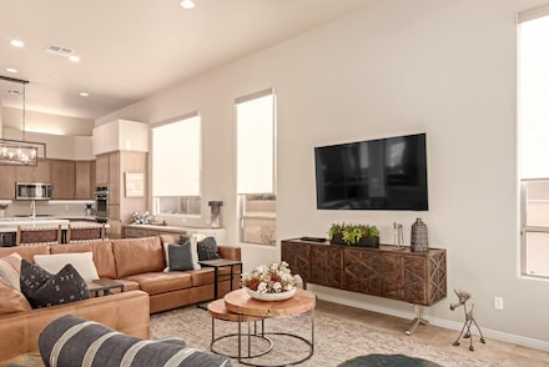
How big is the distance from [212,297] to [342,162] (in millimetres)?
2320

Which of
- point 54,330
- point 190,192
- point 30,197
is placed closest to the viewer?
point 54,330

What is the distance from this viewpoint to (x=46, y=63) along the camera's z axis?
20.4ft

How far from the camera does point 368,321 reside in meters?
4.18

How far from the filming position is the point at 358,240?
14.2 ft

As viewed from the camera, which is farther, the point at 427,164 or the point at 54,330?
the point at 427,164

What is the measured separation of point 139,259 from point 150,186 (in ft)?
12.9

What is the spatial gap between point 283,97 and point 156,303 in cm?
326

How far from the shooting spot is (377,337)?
12.1ft

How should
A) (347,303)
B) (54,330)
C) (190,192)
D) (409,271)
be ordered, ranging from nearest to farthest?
(54,330)
(409,271)
(347,303)
(190,192)

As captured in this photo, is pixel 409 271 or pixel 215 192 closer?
pixel 409 271

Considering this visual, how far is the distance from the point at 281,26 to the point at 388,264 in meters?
3.29

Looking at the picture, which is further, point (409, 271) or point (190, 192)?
point (190, 192)

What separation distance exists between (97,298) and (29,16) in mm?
4018

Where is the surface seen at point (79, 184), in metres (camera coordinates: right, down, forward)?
(-5.06, 0.02, 9.81)

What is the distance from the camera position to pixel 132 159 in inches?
323

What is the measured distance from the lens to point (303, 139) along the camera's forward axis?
537 cm

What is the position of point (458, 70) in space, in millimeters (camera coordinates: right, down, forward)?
(1849, -1134, 4021)

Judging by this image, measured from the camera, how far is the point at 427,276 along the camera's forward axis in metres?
3.69

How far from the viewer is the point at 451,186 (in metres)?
4.05

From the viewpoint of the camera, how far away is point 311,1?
4540 mm

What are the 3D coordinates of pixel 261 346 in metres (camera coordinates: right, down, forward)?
(-0.12, 1.46, 3.42)

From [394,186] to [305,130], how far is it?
61.0 inches
